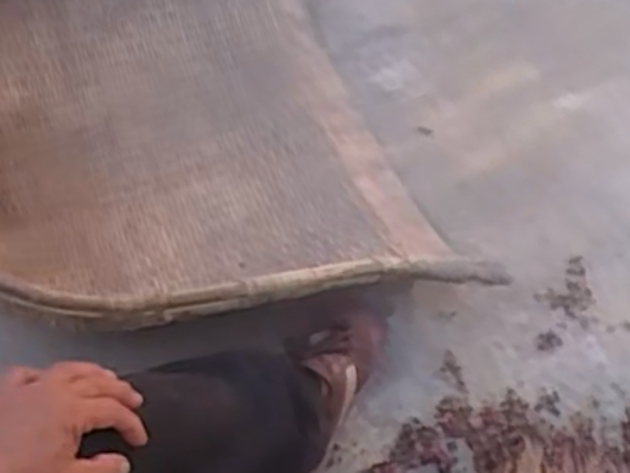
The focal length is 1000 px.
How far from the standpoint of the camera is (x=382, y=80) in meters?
1.26

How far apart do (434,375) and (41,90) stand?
0.62m

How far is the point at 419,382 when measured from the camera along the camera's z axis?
1.04 meters

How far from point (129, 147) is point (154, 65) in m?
0.13

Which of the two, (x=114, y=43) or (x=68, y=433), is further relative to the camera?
(x=114, y=43)

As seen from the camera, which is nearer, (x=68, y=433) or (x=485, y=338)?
(x=68, y=433)

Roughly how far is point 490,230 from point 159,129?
41.6 centimetres

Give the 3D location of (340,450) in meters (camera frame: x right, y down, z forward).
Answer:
(0.025, 0.214, 0.999)

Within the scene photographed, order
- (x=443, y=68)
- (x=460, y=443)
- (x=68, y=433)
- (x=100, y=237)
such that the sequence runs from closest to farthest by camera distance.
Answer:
1. (x=68, y=433)
2. (x=460, y=443)
3. (x=100, y=237)
4. (x=443, y=68)

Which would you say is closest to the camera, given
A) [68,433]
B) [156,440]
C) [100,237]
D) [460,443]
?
[68,433]

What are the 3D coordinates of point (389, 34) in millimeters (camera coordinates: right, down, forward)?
(93, -254, 1268)

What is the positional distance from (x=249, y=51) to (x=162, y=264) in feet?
1.07

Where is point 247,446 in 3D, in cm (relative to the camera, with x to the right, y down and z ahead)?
(-5.4, 16.7, 78.8)

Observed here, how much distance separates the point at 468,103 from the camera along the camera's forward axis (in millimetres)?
1211

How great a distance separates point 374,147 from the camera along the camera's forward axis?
1198 mm

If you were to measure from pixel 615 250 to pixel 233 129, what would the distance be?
18.26 inches

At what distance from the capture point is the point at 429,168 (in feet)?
3.96

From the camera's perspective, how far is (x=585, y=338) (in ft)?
3.51

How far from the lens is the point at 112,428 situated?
2.089 ft

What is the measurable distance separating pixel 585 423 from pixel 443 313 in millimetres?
181

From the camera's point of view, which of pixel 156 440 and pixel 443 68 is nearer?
pixel 156 440

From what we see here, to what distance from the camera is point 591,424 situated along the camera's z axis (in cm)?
100.9

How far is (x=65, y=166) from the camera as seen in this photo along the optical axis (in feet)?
4.01
